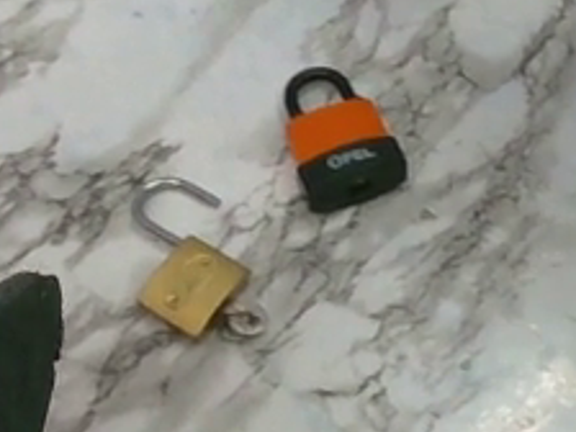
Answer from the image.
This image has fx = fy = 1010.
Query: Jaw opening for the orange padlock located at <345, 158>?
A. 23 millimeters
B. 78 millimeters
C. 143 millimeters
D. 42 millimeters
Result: D
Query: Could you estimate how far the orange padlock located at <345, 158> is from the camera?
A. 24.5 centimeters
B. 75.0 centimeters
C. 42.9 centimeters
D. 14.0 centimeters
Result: C
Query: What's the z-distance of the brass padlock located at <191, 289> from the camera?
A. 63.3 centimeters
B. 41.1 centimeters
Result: B
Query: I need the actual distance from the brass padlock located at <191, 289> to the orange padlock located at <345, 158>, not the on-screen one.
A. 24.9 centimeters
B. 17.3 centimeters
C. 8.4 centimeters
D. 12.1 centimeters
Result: C
